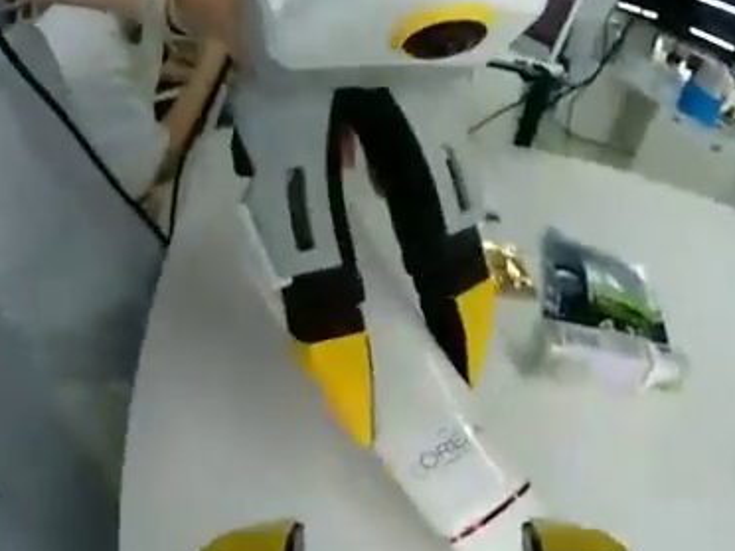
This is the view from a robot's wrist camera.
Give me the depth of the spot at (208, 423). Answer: 19 cm
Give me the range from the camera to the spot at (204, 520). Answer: 15 cm
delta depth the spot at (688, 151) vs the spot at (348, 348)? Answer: 182 cm
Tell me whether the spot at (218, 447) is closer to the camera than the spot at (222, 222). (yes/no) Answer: yes
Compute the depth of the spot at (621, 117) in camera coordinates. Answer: 286 cm
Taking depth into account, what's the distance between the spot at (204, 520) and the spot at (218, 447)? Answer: 4 cm
